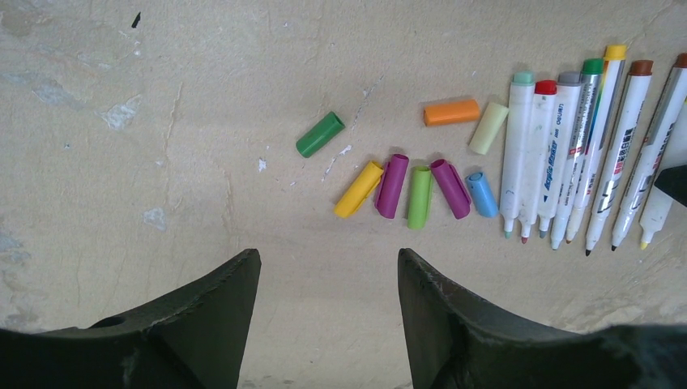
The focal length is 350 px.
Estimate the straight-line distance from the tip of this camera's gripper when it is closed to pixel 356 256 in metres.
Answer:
0.110

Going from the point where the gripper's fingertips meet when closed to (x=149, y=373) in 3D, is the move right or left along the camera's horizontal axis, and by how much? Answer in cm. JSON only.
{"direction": "left", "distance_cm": 2.9}

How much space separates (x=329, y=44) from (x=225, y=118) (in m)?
0.075

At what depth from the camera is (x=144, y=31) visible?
0.186m

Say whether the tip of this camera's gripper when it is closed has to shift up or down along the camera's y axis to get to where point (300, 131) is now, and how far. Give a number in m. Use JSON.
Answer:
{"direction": "up", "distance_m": 0.065}

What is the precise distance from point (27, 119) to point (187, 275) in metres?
0.136

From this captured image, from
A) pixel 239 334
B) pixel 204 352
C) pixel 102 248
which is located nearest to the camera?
pixel 204 352

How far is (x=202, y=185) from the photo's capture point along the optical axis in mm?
227

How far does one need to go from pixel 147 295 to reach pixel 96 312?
1.83 inches

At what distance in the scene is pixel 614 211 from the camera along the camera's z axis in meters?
0.246

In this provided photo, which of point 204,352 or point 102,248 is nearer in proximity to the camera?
point 204,352

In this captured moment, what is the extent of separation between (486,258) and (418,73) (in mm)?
145

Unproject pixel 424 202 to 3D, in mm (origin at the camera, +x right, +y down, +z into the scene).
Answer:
(49, 3, 227)

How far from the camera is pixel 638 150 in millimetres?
226

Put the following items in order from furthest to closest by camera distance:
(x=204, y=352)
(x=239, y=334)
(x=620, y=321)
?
1. (x=620, y=321)
2. (x=239, y=334)
3. (x=204, y=352)

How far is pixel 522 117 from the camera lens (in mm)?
203

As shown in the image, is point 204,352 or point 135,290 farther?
point 135,290

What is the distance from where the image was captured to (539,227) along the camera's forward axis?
0.801ft

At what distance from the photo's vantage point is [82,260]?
25.0 cm

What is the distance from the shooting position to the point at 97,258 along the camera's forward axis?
249 mm

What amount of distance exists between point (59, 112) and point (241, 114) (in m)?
0.106

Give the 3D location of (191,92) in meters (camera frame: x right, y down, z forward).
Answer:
(-0.091, -0.061, 0.201)

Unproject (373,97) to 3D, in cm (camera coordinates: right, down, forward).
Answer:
(1.5, -5.9, 20.6)

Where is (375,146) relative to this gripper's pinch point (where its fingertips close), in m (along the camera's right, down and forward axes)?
(0.024, -0.056, 0.071)

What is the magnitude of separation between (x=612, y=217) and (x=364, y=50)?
0.212 meters

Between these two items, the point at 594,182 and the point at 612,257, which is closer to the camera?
the point at 594,182

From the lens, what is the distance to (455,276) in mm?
267
